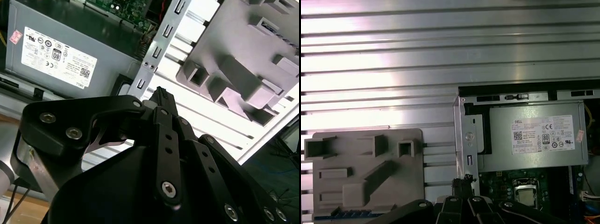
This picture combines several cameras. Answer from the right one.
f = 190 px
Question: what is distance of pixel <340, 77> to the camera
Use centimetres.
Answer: Approximately 37.6 cm.

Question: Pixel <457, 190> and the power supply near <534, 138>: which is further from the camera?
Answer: The power supply near <534, 138>.

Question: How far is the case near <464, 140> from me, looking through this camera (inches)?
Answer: Approximately 8.2 in.

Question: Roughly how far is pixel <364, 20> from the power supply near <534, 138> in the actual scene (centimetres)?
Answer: Approximately 39.2 cm.

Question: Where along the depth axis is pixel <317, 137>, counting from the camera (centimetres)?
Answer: Approximately 36.6 cm.

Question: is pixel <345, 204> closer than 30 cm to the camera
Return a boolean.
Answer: True

